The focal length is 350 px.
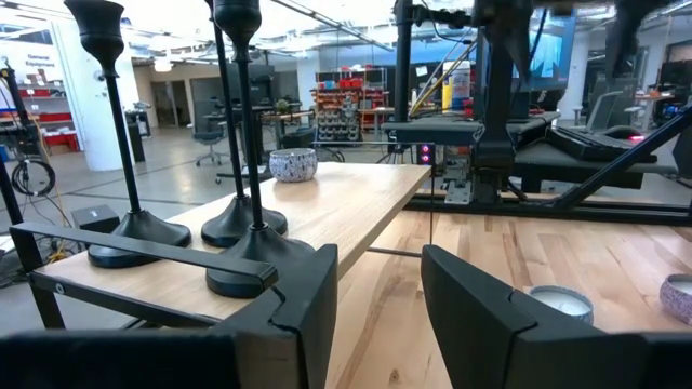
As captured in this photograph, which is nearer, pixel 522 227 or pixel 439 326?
pixel 439 326

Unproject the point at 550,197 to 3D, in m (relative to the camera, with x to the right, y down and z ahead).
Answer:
(0.470, -0.002, 0.809)

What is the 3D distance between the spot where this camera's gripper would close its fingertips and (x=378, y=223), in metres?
0.22

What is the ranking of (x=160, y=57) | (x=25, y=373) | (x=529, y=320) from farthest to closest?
(x=160, y=57)
(x=529, y=320)
(x=25, y=373)

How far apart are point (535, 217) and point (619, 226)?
0.15 meters

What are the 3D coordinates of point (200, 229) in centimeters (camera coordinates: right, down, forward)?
(-13.8, 2.9, 32.5)

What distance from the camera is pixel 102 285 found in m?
0.24

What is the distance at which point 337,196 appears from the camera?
1.392ft

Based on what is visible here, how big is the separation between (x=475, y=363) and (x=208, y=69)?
4.97 m

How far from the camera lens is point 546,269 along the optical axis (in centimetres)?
54.2

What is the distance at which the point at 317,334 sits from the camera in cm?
7.3

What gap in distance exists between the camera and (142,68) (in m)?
4.30

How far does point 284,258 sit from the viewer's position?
0.23 metres

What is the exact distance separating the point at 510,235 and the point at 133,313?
640 mm

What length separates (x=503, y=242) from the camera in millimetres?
644

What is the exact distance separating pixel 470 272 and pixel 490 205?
0.77m

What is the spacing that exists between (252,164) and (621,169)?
78.1 centimetres

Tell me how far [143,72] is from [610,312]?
16.853 feet

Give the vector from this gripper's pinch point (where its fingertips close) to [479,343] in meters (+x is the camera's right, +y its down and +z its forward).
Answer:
(0.016, 0.010, -0.040)

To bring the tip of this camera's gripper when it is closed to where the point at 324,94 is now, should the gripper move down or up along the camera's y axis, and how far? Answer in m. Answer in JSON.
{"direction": "up", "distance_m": 1.152}

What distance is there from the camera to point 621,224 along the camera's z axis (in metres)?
0.72

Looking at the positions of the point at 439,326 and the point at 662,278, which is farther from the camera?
the point at 662,278

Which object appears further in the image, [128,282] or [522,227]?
[522,227]

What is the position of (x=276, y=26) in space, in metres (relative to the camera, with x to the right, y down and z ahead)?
(-0.817, -1.932, 3.916)

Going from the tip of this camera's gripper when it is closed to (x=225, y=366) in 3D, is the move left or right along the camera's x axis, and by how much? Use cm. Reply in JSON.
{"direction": "left", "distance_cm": 2.3}

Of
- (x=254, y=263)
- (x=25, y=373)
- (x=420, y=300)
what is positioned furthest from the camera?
(x=420, y=300)

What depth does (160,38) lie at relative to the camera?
4087mm
